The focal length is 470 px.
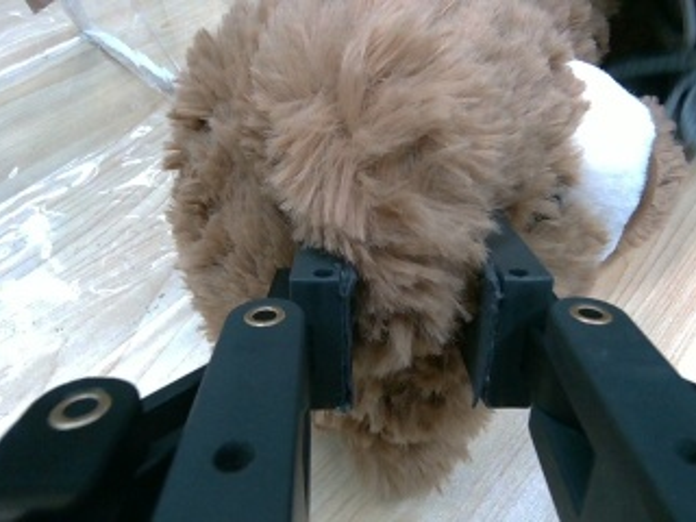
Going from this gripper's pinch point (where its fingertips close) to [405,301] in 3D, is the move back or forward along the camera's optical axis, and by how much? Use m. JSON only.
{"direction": "back", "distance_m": 0.019}

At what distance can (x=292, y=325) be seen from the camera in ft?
0.249

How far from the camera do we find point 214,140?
0.385 ft

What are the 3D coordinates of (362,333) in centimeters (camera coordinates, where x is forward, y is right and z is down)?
(9.5, 0.3, 1.5)

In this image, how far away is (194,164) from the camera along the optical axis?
126 mm

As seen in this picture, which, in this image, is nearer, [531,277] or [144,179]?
[531,277]

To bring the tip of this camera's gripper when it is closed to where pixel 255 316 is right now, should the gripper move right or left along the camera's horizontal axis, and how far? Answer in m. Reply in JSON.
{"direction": "left", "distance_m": 0.026}

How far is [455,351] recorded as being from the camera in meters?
0.099

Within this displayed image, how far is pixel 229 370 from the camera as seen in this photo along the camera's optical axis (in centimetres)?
6.6

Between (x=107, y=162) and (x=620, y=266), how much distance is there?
24.3cm

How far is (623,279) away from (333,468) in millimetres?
139

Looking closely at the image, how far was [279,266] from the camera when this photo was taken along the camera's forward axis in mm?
108

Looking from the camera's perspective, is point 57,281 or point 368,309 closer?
point 368,309

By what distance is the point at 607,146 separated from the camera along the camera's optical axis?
115mm

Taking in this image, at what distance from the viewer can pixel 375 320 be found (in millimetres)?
92

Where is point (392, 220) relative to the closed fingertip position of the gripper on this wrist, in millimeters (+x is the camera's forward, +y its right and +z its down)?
(-19, -2, -3)

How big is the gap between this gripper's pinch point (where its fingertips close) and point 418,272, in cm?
2.1

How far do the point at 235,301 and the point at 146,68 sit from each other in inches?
8.31

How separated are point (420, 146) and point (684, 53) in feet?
0.623

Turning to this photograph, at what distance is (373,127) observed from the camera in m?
0.089

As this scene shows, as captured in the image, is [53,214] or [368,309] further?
[53,214]

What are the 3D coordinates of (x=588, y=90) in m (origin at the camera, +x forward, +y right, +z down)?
(0.119, 0.062, -0.044)

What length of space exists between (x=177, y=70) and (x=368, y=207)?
0.236 m

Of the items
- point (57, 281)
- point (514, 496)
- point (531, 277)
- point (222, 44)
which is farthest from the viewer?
point (57, 281)

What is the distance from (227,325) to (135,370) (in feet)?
0.393

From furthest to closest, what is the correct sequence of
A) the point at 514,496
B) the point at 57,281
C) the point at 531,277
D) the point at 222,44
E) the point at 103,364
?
1. the point at 57,281
2. the point at 103,364
3. the point at 514,496
4. the point at 222,44
5. the point at 531,277

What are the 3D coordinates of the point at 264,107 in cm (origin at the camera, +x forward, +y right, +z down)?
(9.8, -1.7, -3.2)
